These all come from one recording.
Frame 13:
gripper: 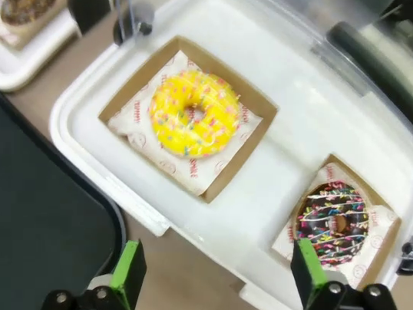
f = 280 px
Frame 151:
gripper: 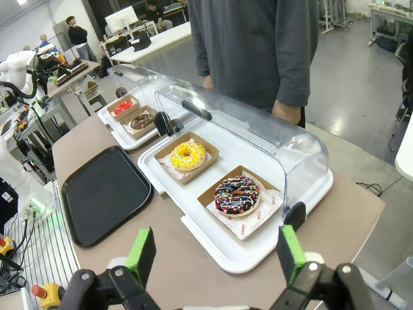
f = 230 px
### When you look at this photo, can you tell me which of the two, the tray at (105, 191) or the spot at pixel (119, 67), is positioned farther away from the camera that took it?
The spot at pixel (119, 67)

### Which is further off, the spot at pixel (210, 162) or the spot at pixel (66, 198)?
The spot at pixel (66, 198)

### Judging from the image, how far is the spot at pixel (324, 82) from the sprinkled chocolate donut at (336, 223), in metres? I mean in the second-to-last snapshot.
0.188 m

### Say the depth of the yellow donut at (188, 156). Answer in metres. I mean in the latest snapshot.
0.589 m

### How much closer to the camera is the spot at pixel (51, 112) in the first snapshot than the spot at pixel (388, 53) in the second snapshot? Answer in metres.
2.071 m

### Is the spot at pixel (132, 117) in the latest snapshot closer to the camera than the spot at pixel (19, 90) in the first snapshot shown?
No

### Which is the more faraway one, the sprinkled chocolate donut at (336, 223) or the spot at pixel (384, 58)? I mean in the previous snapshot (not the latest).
The sprinkled chocolate donut at (336, 223)

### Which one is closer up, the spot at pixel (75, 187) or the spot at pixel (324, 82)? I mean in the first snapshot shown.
The spot at pixel (75, 187)

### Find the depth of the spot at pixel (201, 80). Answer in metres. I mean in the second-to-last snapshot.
0.273 m

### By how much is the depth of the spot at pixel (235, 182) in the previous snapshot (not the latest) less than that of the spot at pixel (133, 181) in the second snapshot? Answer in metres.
0.338 m

